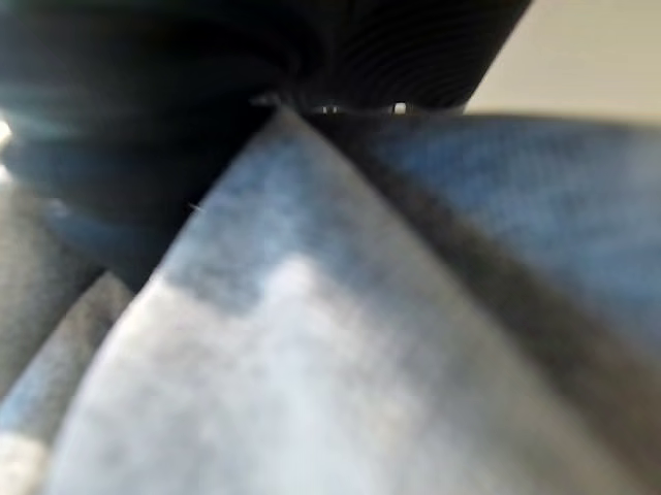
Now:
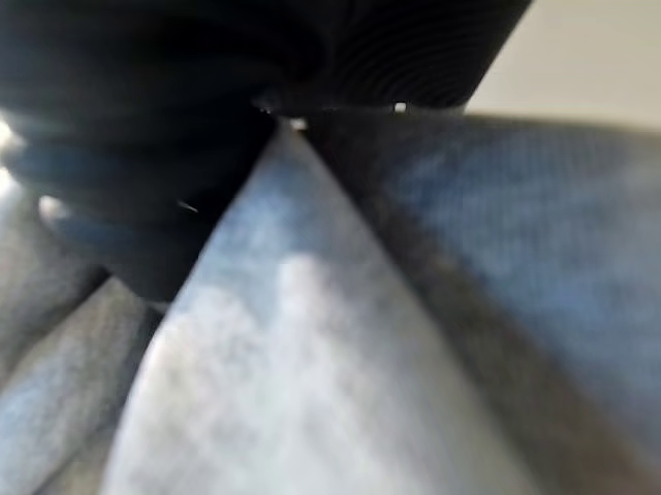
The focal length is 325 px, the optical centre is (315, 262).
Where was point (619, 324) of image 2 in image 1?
out of view
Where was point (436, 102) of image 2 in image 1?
on the gripper
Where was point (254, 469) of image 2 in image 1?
out of view
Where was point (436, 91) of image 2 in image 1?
on the gripper
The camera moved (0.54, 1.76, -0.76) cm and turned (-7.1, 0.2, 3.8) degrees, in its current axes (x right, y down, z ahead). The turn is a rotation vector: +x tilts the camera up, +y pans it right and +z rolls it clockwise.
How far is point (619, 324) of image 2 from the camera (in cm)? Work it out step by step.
In image 1: out of view, so can't triangulate
Estimated depth ≈ 4.2 cm
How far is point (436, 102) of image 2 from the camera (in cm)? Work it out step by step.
In image 1: it moves with the camera, so can't triangulate
Estimated depth ≈ 8.2 cm
